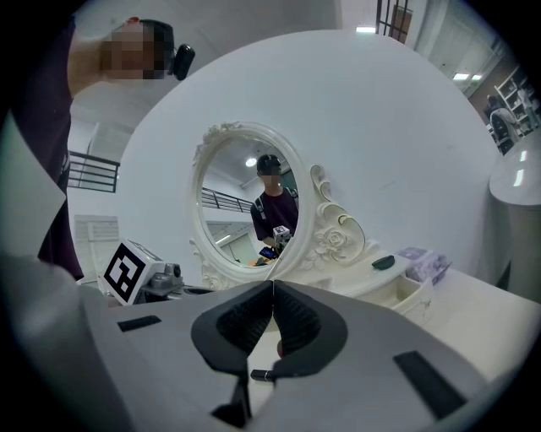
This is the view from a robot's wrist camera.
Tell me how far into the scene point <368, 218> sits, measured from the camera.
35.5 centimetres
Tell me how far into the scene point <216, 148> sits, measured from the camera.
54.7 centimetres
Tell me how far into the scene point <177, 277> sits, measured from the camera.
16.0 centimetres
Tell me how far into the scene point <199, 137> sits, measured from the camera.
54.4 centimetres
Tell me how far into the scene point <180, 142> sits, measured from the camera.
59.7 centimetres
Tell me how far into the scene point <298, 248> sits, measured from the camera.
37.8 centimetres
